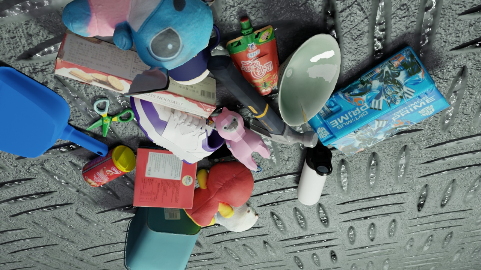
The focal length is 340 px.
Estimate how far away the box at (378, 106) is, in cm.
70.6
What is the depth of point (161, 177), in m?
0.819
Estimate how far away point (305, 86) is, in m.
0.600
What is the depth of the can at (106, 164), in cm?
83.8
